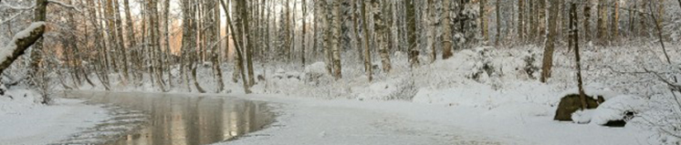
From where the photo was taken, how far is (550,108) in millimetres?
8439

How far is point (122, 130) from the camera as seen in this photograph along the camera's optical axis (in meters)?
8.66

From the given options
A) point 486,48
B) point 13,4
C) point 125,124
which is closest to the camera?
point 125,124

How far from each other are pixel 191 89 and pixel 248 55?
18.2 ft

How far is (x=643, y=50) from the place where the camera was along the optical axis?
9598mm

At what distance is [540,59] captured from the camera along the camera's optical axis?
1410 cm

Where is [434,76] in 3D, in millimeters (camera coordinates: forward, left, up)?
(13513, -2460, -92)

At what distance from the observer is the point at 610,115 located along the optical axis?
255 inches

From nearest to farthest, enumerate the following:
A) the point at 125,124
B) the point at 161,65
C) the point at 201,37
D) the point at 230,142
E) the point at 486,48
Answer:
the point at 230,142 < the point at 125,124 < the point at 486,48 < the point at 161,65 < the point at 201,37

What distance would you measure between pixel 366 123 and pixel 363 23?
10.9 meters

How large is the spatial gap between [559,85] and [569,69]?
2.13 meters

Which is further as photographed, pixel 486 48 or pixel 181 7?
pixel 181 7

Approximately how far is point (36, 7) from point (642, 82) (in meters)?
9.53

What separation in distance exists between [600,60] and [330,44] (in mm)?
10753

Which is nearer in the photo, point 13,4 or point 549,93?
point 549,93

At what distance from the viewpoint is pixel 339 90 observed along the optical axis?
626 inches

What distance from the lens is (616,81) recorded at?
788cm

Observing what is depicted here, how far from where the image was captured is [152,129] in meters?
8.75

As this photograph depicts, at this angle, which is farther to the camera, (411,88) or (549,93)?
(411,88)

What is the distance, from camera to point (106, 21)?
31.0 m

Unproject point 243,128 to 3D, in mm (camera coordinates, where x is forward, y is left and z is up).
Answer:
(8719, 1577, -908)

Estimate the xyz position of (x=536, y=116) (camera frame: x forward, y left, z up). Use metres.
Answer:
(8.02, -3.04, -0.68)

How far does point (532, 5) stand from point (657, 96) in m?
23.0
